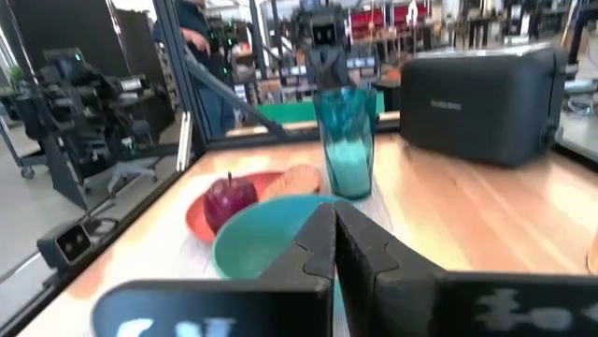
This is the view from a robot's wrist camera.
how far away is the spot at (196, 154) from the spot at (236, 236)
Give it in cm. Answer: 51.8 centimetres
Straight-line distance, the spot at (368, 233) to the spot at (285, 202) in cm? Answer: 27.4 centimetres
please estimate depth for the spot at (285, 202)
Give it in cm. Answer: 34.9 centimetres
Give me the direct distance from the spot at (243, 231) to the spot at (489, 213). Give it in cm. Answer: 31.0 centimetres
